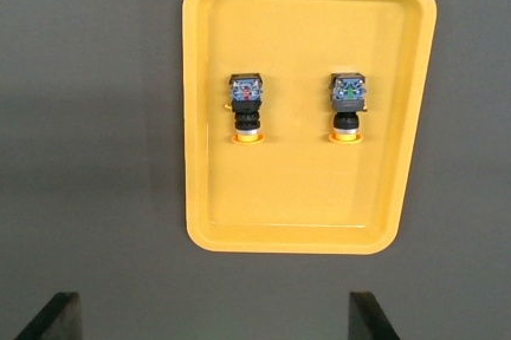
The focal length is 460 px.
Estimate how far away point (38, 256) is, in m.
0.62
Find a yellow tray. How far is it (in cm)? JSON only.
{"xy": [292, 193], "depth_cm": 58.2}
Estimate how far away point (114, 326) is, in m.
0.67
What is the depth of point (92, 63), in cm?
52.2
